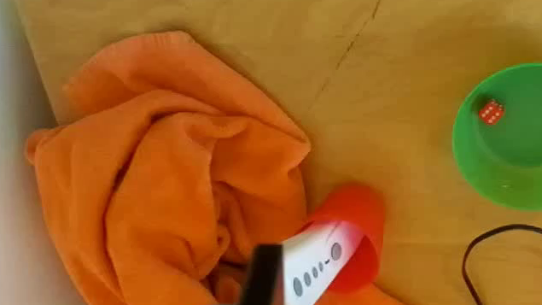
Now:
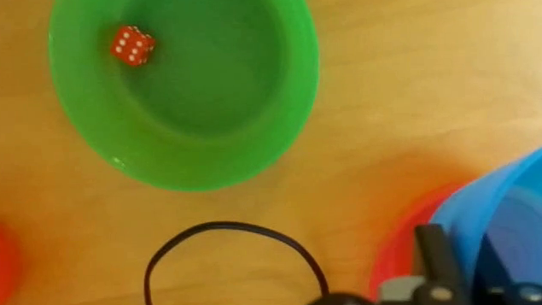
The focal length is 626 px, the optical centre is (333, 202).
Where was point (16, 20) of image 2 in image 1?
[419, 82]
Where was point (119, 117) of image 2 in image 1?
[473, 152]
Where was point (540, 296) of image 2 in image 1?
on the gripper
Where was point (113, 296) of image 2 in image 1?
[431, 243]
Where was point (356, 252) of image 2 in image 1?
out of view
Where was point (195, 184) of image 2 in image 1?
[516, 204]
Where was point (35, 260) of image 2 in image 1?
[390, 214]
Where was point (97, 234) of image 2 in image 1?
[432, 207]
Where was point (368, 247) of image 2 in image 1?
out of view
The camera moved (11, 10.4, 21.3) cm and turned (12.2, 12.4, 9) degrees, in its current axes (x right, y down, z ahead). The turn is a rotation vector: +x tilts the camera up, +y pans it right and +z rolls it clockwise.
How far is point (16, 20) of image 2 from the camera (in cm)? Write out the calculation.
Match in image 1: (419, 82)
Lens distortion: small
With the camera's turn undone = (419, 82) rotated by (-12.2, -12.4, -9) degrees = (274, 216)
Parallax in x = 274 − 16 = 258 px
Pixels from centre = 274 − 333 = -59 px
Depth = (focal length × move right − pixels from centre × move ahead) ÷ parallax = (626 × 11 − (-59) × 21.3) ÷ 258 = (6886 − (-1256.7)) ÷ 258 = 8142.7 ÷ 258 = 31.6 cm
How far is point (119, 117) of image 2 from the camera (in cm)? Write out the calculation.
Match in image 1: (473, 152)
Lens distortion: small
With the camera's turn undone = (473, 152) rotated by (-12.2, -12.4, -9) degrees = (337, 275)
Parallax in x = 337 − 119 = 218 px
Pixels from centre = 337 − 333 = 4 px
Depth = (focal length × move right − pixels from centre × move ahead) ÷ parallax = (626 × 11 − 4 × 21.3) ÷ 218 = (6886 − 85.2) ÷ 218 = 6800.8 ÷ 218 = 31.2 cm
